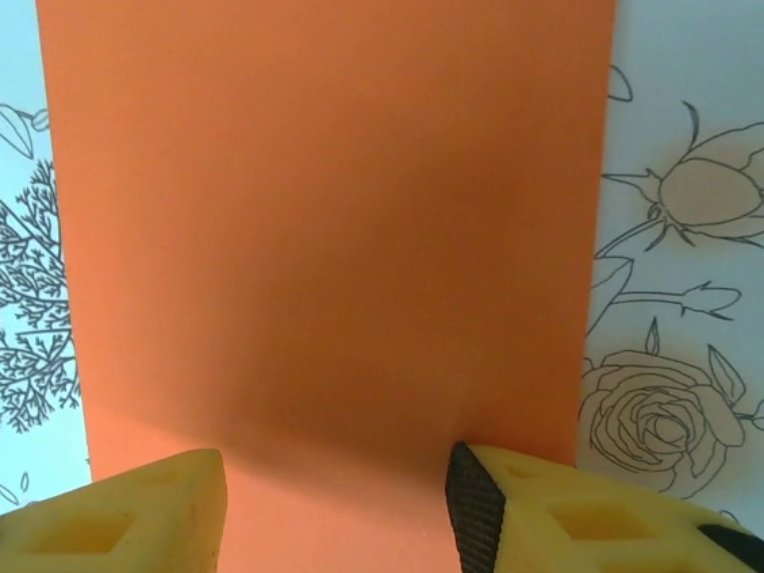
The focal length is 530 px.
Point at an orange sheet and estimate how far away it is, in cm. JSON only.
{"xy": [329, 149], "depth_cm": 8.7}
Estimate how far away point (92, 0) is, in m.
0.092
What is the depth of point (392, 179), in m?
0.086
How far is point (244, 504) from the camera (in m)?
0.105
